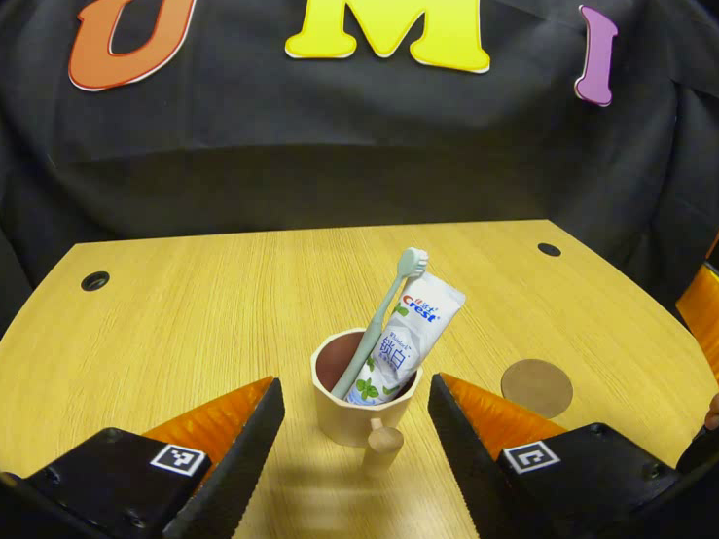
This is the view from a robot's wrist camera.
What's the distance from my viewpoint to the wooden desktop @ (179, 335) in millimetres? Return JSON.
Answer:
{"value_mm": 306}
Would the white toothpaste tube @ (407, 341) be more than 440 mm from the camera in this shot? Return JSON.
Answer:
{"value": false}
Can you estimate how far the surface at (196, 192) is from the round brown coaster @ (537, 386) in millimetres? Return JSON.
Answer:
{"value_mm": 577}
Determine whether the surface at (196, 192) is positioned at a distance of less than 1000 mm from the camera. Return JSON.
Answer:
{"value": true}
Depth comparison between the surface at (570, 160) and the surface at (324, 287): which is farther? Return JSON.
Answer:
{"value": "surface at (570, 160)"}
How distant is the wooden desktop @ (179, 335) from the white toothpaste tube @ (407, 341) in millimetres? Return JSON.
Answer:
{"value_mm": 268}
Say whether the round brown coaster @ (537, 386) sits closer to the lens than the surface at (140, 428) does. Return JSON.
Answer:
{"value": false}
